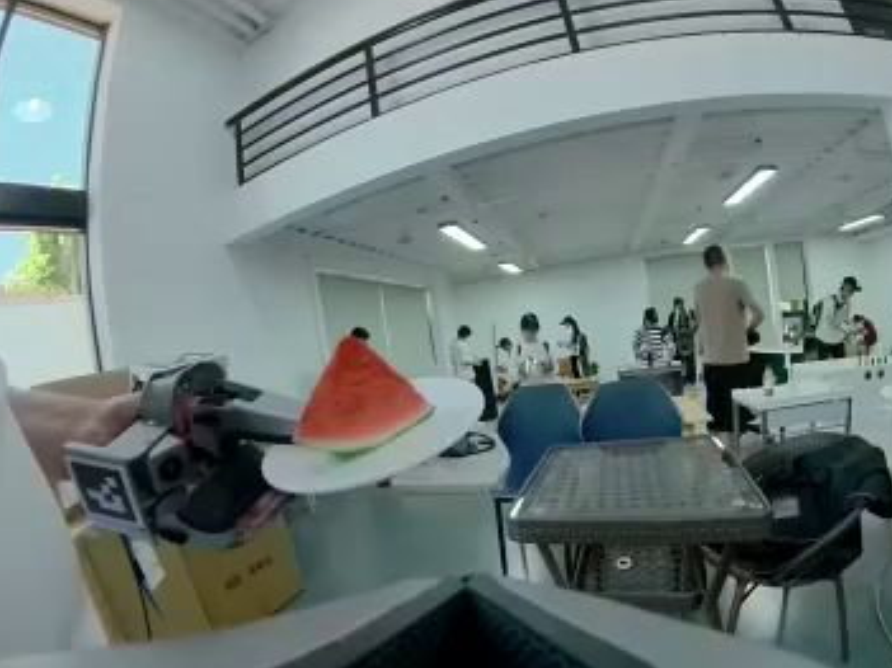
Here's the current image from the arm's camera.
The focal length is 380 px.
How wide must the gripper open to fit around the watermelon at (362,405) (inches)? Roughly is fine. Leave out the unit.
3
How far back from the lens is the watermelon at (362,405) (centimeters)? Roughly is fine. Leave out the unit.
23
